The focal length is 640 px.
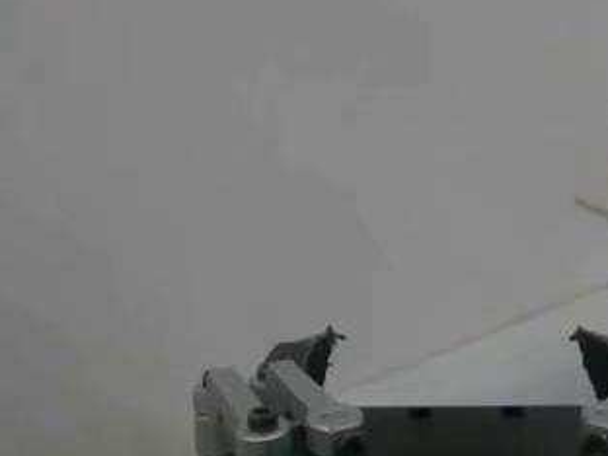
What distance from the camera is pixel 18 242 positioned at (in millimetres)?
626

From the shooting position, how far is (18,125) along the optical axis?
60.1cm

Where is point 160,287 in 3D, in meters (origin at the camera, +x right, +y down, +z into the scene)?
(-0.129, 0.055, 0.637)

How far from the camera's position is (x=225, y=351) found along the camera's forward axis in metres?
0.653

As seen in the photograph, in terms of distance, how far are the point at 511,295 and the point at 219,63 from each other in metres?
0.366

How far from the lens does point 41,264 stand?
63.1 cm

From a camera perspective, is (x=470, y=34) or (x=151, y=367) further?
(x=151, y=367)

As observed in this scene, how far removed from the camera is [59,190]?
2.018ft

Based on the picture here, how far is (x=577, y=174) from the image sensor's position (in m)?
0.614

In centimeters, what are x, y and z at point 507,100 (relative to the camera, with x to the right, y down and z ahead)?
(19.8, -12.4, 59.6)

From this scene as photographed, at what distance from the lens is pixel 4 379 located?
658 millimetres

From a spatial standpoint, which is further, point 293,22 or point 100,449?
point 100,449

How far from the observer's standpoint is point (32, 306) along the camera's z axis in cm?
64.1

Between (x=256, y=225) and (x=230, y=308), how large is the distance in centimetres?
8.6

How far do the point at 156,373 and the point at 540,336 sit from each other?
14.66 inches

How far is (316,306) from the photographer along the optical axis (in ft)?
2.114

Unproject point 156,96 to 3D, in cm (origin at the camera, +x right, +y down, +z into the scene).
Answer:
(-12.7, -11.7, 59.6)

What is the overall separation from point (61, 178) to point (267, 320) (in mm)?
226

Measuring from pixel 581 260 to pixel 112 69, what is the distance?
48.8 centimetres

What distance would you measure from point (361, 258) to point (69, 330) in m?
0.278
